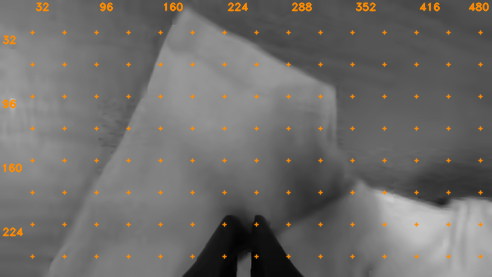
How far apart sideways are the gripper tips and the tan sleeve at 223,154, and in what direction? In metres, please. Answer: left 0.009 meters
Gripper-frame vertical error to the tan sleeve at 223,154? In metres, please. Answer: up 0.018 meters
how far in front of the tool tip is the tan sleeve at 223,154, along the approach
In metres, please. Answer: around 0.025 meters
